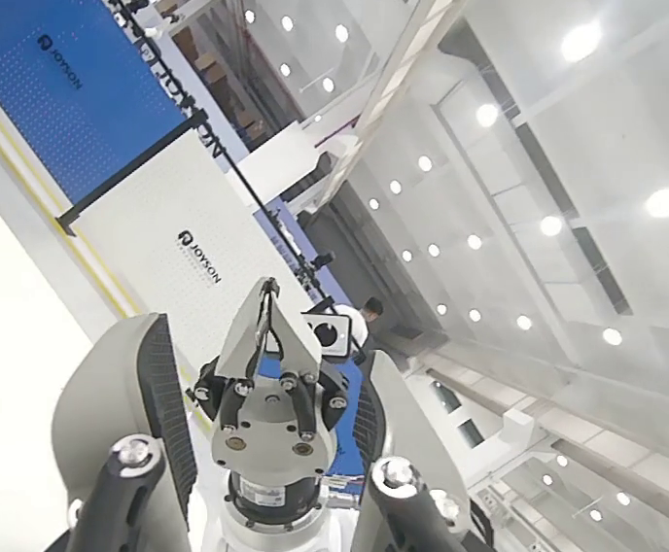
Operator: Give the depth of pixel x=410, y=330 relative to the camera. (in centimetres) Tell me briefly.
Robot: Estimated at 906 cm.
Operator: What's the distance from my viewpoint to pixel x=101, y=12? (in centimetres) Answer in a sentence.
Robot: That's 292 cm.
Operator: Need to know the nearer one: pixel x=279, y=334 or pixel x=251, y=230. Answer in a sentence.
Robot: Pretty sure it's pixel x=279, y=334.
